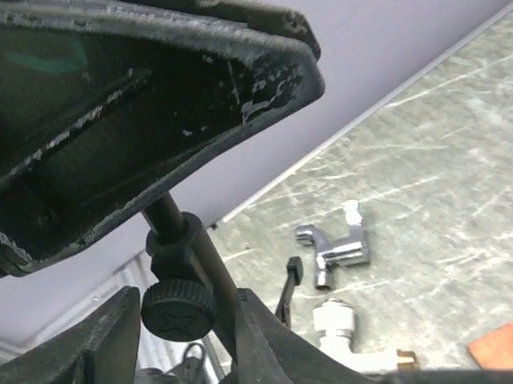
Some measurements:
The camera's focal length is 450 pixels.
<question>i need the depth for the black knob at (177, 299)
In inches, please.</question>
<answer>Approximately 5.2 in</answer>
